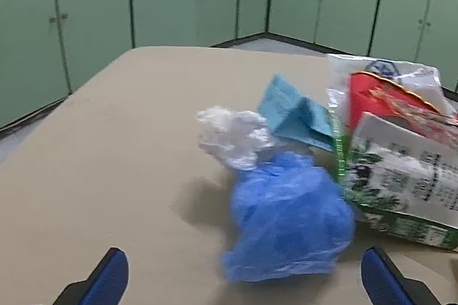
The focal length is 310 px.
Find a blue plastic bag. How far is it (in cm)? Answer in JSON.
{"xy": [290, 211], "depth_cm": 14.1}
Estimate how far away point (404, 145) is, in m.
0.17
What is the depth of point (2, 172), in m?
0.23
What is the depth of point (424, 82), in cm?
24.3
